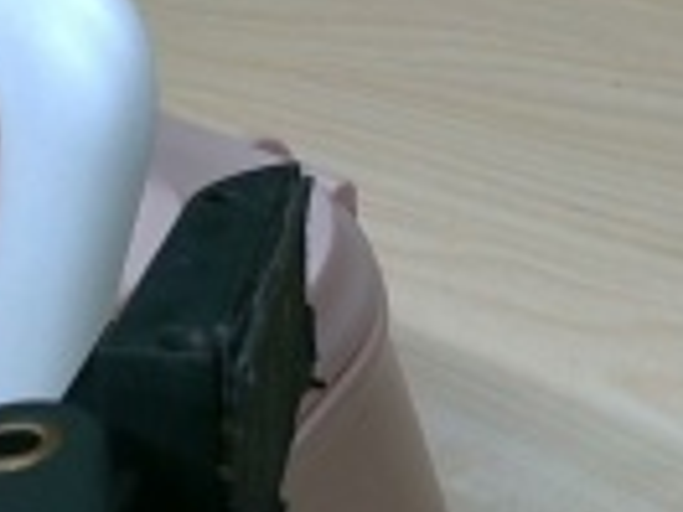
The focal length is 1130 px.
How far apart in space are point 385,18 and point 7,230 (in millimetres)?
353

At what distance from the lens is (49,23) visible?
0.460 ft

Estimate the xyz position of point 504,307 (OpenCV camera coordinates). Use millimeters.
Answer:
(52, 16, 354)

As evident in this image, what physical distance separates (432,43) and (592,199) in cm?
11.7

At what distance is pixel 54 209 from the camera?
0.140m

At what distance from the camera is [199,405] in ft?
0.237

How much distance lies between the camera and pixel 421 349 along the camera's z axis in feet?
1.151

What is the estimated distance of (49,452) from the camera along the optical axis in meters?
0.069

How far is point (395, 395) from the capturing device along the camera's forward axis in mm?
205

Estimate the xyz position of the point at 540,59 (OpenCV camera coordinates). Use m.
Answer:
(0.079, -0.077, 0.434)

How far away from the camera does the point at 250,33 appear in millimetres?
494

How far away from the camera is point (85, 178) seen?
0.456ft

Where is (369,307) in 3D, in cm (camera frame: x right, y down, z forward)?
(0.5, 0.9, 19.3)

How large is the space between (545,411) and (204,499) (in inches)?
10.28

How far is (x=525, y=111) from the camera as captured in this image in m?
0.415
